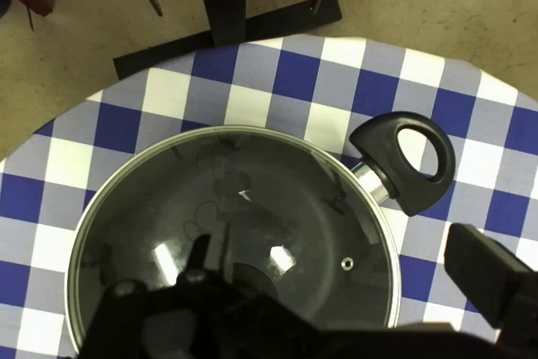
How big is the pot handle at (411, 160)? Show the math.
Real span ≈ 7.8 cm
Opposite edges: (366, 122), (446, 190)
Span in the image = sqrt((446 - 366)^2 + (190 - 122)^2) = 105 px
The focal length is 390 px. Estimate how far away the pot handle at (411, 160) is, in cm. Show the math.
Depth = focal length * real span / span in the image = 390 * 7.8 / 105 = 29.0 cm
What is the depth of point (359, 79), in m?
0.39
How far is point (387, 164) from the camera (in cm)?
28.5
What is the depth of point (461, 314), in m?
0.41
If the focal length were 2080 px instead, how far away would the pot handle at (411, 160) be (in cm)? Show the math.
Depth = focal length * real span / span in the image = 2080 * 7.8 / 105 = 154.5 cm
